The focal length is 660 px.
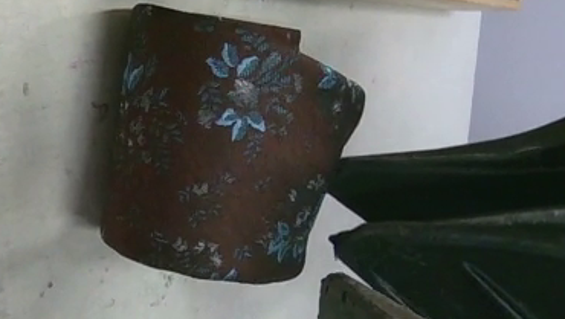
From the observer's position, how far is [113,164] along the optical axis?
0.191 metres

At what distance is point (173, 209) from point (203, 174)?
1.3cm

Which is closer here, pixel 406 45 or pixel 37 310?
pixel 37 310

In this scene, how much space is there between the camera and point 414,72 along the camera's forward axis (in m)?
0.496

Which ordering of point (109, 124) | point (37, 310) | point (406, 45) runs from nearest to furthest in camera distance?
point (37, 310)
point (109, 124)
point (406, 45)

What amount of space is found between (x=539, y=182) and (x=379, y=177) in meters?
0.056

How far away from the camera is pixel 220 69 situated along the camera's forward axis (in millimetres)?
176

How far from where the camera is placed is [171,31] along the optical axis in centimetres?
17.7

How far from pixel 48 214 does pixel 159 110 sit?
0.047 metres

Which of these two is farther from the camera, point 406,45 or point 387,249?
point 406,45

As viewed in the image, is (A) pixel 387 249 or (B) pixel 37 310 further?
(A) pixel 387 249

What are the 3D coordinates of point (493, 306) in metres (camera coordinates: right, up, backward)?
(0.063, -0.045, -0.216)

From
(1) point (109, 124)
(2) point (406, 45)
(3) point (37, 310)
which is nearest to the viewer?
(3) point (37, 310)

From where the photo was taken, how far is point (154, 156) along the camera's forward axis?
0.179 metres

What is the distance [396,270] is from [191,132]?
8.1 cm

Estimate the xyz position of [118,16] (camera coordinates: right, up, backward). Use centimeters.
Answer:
(-5.2, 4.5, -20.6)

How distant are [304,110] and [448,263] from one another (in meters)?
0.066

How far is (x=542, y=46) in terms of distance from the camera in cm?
67.9

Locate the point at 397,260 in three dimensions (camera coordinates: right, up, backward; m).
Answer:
(0.034, -0.031, -0.211)

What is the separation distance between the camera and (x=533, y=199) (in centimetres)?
26.2

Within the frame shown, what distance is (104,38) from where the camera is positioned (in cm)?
20.2

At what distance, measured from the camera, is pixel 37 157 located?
7.12 inches

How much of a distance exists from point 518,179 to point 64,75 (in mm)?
164
